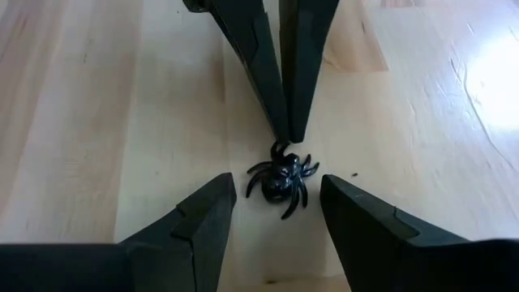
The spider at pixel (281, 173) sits 1.3 centimetres from the gripper's fingertips.
